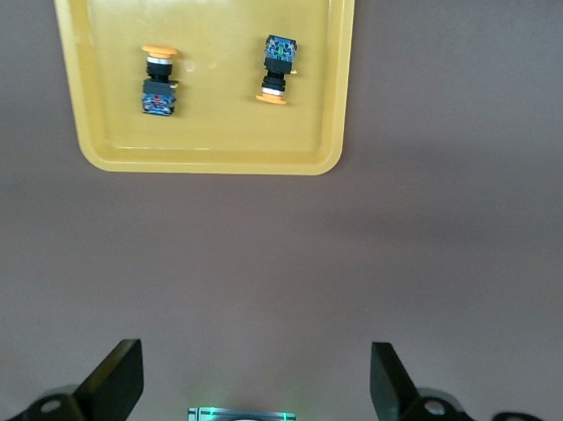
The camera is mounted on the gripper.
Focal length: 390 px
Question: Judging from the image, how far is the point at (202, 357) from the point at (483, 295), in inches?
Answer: It comes to 18.8 in.

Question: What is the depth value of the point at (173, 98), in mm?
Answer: The camera is 482 mm from the point at (173, 98).

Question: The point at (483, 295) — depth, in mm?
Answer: It's 624 mm away.

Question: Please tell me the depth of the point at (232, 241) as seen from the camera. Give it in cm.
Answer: I'd say 57.7 cm.

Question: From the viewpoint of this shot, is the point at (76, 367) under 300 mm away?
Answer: nope

